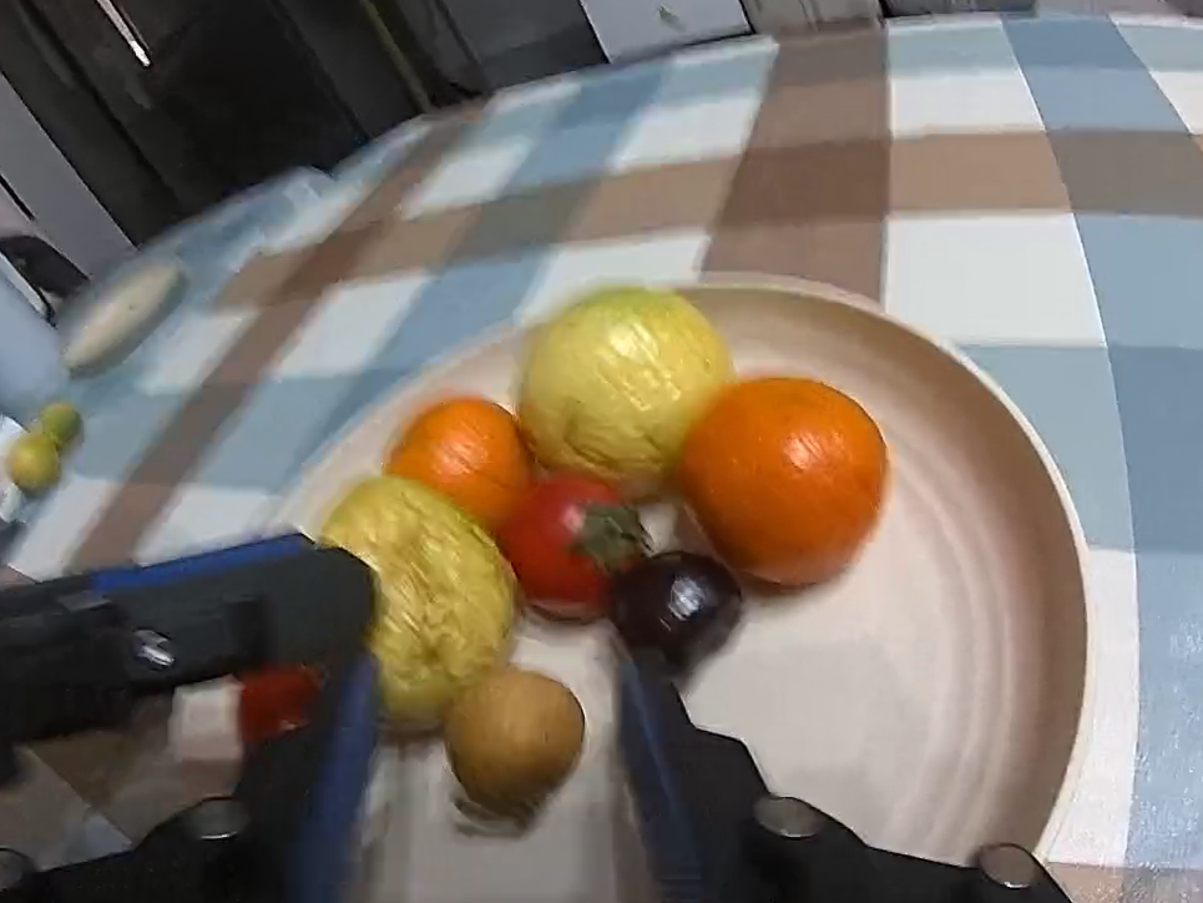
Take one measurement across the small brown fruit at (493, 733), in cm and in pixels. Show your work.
Real size ≈ 2.6 cm
Edges: (455, 702), (561, 787)
Size in pixels = √((561 − 455)² + (787 − 702)²) = 136 px
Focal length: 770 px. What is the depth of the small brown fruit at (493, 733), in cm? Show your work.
Distance = focal length × real size ÷ size in pixels = 770 × 2.6 ÷ 136 = 14.7 cm
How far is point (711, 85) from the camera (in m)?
0.36
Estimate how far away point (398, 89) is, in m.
2.19
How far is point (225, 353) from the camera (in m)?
0.41
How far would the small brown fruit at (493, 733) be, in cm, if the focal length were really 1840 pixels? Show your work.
Distance = focal length × real size ÷ size in pixels = 1840 × 2.6 ÷ 136 = 35.2 cm
